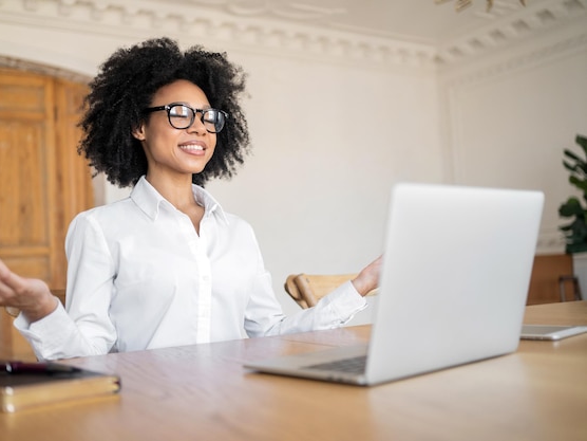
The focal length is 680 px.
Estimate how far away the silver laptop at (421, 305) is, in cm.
86.1
